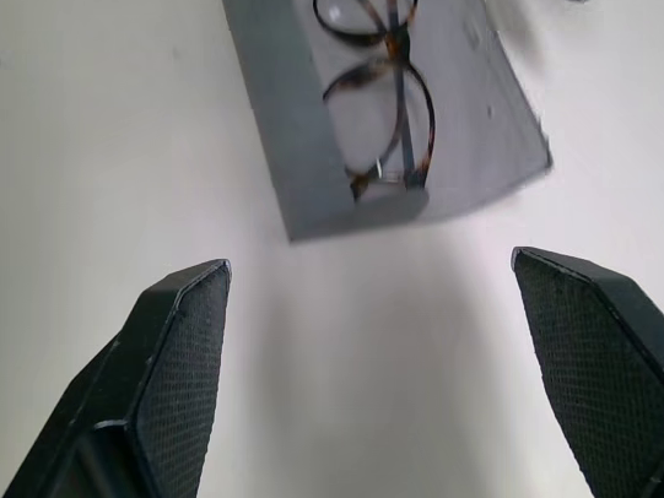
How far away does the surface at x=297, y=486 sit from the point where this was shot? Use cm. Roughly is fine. ~15 cm.
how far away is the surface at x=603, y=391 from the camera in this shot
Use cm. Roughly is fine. ~7 cm.
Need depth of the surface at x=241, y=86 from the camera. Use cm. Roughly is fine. ~20 cm.
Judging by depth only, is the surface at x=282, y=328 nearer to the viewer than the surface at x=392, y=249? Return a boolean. True
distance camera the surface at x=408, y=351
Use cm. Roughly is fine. ~18 cm.
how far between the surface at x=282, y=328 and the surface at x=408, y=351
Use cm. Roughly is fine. ~5 cm.
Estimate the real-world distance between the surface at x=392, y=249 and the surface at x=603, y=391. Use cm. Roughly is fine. ~13 cm.
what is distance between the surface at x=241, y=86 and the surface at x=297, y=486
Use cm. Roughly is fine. ~15 cm.
